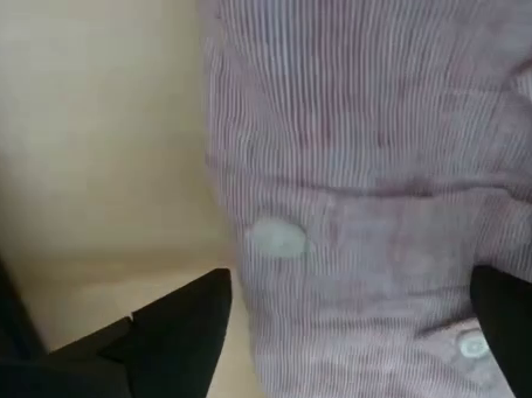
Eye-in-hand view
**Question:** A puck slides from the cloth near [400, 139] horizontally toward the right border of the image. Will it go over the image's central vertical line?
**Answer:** no

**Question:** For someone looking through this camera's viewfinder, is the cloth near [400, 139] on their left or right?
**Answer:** right

